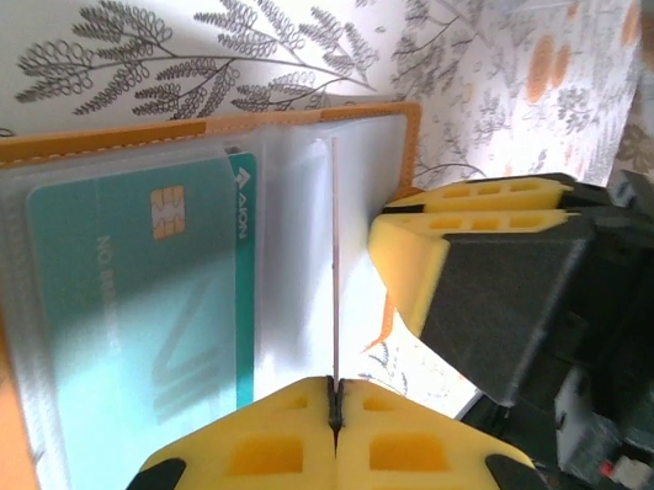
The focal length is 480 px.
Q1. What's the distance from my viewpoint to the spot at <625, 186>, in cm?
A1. Depth: 16.1 centimeters.

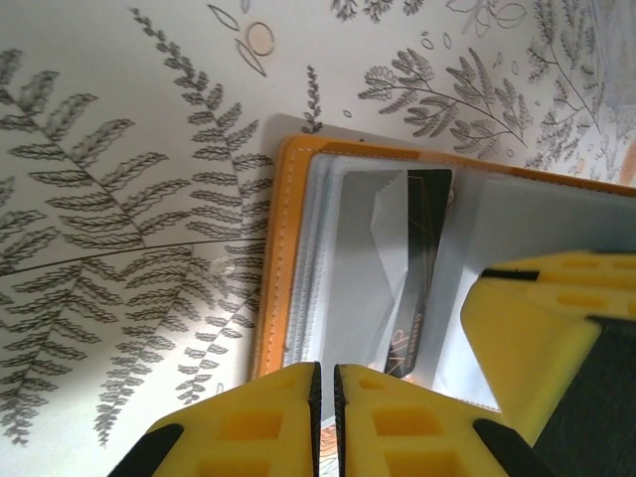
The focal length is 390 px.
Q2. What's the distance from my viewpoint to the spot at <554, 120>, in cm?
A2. Depth: 19.4 centimeters.

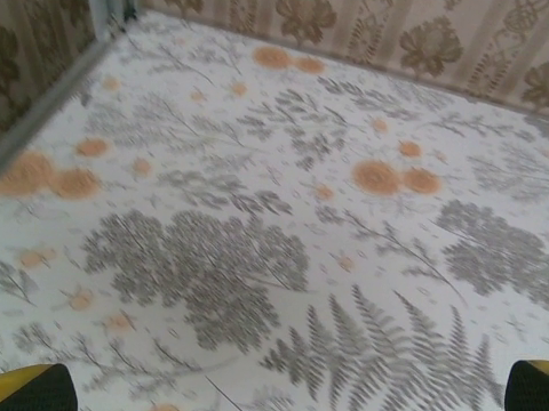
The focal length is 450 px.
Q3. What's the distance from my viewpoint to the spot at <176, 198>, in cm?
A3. Depth: 34.2 centimeters.

